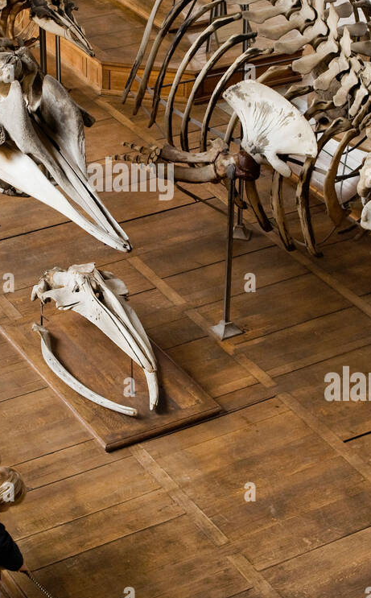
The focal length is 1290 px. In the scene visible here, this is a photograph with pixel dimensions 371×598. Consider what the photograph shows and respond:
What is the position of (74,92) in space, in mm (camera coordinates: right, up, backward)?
(-879, 1638, -10154)

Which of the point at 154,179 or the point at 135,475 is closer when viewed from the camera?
the point at 135,475

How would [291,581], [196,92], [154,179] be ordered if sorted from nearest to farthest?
[291,581]
[196,92]
[154,179]

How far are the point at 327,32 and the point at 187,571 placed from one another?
2792 mm

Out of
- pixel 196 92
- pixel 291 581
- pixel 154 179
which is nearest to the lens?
pixel 291 581

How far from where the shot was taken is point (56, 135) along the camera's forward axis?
20.9 feet

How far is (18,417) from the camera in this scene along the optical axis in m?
6.87

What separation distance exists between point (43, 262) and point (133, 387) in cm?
145

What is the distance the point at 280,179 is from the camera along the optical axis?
7.10 m

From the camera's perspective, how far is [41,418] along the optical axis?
6872mm

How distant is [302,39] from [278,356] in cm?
179

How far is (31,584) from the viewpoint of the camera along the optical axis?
590cm

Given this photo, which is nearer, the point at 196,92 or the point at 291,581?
the point at 291,581

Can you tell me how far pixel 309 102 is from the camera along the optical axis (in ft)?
25.4

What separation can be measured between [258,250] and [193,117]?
1.96 metres

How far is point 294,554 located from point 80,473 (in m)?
1.15

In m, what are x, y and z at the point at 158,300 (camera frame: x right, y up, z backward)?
(-0.16, -0.01, -7.79)

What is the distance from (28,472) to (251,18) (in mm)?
2723

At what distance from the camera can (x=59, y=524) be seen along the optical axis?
6264 millimetres

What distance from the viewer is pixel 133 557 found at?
6111mm

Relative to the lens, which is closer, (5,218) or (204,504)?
(204,504)

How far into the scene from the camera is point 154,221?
28.1ft

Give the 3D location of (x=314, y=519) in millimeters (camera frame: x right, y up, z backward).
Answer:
(617, -1056, -6331)
